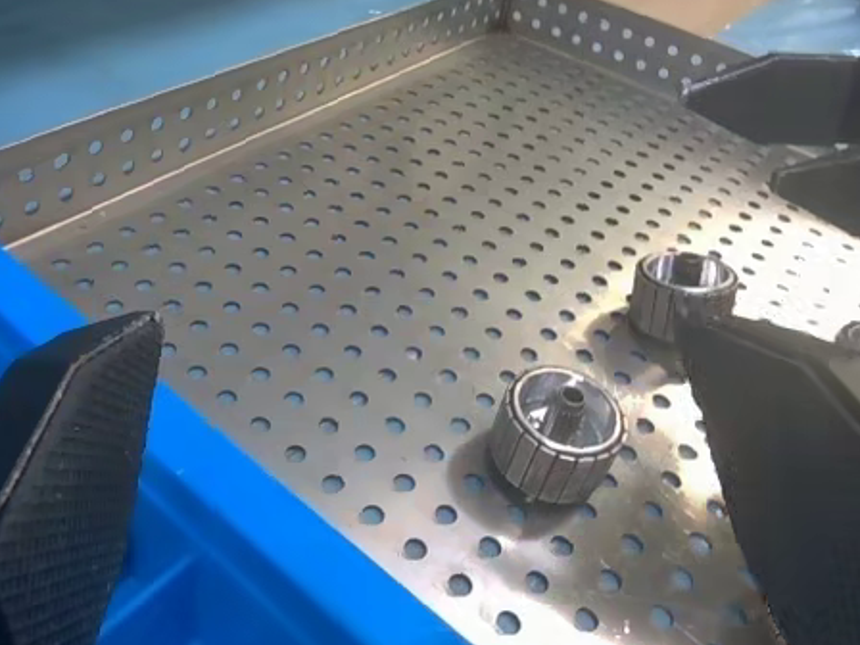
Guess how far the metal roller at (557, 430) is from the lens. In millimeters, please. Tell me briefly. The distance from the camera to the metal roller at (557, 430) is 221 millimeters.
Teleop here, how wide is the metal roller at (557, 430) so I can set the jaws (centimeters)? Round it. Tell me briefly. To grasp the metal roller at (557, 430), the gripper must open about 3 centimeters.
